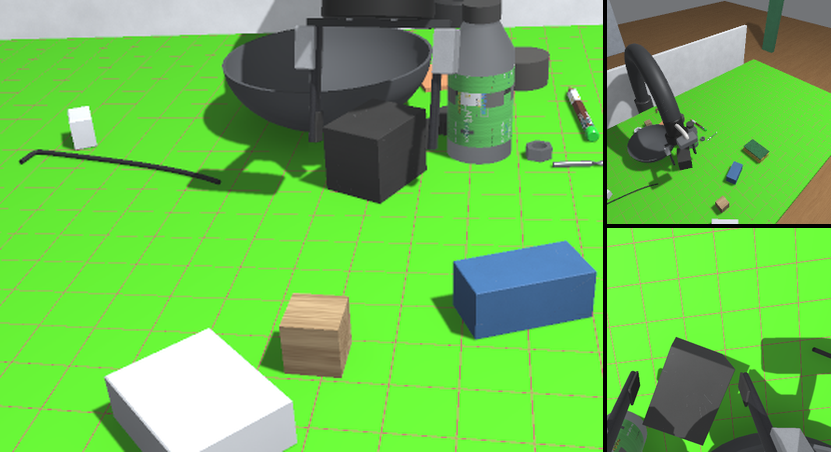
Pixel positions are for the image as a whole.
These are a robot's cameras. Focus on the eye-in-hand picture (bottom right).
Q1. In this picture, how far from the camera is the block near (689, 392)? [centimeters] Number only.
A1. 13.9

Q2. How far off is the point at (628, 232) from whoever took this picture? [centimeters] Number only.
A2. 16.4

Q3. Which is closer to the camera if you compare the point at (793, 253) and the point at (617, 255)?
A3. point at (617, 255)

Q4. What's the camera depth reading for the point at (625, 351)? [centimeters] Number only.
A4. 17.8

